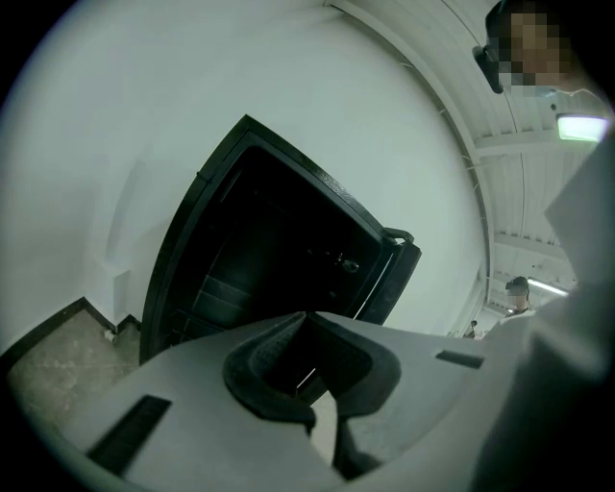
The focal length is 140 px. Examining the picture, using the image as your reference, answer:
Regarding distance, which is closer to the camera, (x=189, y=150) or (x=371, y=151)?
(x=189, y=150)

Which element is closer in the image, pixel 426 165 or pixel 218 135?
pixel 218 135

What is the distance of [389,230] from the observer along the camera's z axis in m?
0.286

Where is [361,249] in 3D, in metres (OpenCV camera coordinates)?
(0.122, 0.011, 0.308)

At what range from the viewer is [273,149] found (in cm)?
18.4

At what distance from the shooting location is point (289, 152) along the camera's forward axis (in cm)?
19.1

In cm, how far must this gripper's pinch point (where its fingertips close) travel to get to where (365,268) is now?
22.2

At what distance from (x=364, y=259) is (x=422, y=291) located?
116.7 centimetres

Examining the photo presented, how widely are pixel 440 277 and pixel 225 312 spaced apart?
1712 mm

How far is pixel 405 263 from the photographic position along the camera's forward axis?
9.96 inches

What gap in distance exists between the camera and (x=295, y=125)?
52.0cm

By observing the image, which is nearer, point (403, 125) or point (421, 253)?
point (421, 253)

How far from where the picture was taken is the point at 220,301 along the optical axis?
18.62 inches

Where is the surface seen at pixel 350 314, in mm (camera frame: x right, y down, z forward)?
(91, 148, 280)

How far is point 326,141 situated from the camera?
575 millimetres

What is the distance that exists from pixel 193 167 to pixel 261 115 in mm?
345

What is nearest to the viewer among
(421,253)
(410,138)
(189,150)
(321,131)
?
(421,253)

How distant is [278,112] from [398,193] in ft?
2.485

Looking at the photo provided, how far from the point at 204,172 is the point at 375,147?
82.6 centimetres

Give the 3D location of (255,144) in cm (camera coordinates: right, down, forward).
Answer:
(-7.2, -14.1, 17.4)

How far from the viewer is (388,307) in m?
0.252

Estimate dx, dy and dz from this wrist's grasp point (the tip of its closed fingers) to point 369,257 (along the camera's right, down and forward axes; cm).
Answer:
(12.9, -2.6, 19.0)

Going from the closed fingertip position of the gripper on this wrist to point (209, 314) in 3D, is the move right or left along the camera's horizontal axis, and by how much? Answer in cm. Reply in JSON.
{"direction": "left", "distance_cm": 38.5}

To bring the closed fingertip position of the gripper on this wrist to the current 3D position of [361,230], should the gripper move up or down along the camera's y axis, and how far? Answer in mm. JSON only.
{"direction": "up", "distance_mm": 81}

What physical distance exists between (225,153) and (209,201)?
7.0 cm

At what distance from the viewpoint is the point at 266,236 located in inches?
19.39

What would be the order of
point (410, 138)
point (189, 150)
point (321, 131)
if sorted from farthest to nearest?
point (410, 138), point (321, 131), point (189, 150)
